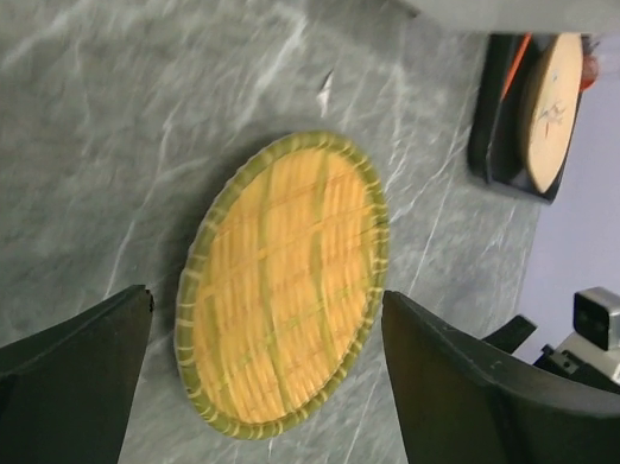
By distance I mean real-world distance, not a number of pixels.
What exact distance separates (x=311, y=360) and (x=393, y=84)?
0.202 m

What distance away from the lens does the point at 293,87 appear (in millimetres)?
259

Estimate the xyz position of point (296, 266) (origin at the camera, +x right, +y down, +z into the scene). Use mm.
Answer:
(-8, 21, 279)

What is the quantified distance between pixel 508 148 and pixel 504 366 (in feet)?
1.698

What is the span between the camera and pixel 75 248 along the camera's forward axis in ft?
0.587

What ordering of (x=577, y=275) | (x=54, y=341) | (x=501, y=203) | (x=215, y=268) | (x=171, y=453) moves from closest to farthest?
(x=54, y=341)
(x=215, y=268)
(x=171, y=453)
(x=501, y=203)
(x=577, y=275)

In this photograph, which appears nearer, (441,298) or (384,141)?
(384,141)

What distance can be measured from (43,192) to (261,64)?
0.125 meters

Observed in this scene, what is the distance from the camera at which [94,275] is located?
0.615ft

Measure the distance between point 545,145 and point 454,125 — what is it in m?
0.283

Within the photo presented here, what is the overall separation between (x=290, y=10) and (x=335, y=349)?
212 mm

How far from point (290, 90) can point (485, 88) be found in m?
0.278

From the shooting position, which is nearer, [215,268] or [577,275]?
[215,268]

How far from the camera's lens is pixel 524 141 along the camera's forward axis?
0.546m

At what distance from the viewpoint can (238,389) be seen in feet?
0.814

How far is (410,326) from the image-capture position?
4.62 inches

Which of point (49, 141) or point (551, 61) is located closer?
point (49, 141)

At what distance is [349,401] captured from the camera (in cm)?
38.6

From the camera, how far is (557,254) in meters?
0.792

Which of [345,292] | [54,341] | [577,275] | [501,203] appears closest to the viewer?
[54,341]

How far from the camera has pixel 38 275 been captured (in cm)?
17.0

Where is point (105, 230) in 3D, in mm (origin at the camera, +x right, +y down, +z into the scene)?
(-85, 0, 187)

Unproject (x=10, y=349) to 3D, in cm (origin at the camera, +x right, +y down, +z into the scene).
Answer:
(-6.0, 2.3, 8.8)
